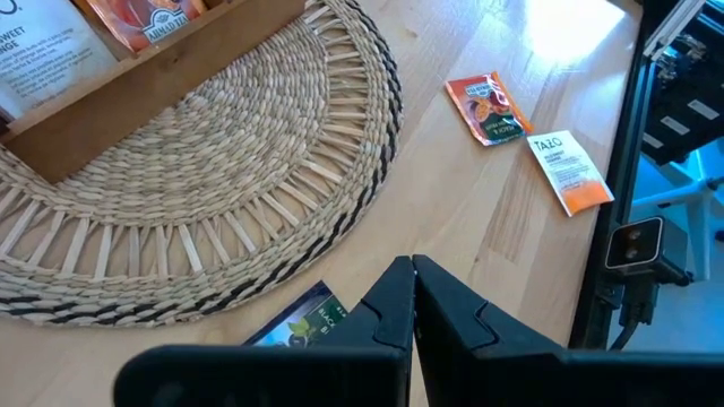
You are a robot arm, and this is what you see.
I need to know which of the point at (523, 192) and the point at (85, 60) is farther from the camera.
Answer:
The point at (523, 192).
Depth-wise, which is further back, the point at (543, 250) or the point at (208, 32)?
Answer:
The point at (543, 250).
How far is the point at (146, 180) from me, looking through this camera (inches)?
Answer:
About 9.6 inches.
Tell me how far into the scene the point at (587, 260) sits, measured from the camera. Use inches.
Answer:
About 12.7 inches.
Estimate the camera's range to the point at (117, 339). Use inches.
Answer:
About 8.2 inches.
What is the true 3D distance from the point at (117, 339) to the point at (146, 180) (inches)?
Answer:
About 4.0 inches.
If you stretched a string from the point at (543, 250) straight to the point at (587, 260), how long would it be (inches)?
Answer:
About 1.8 inches.
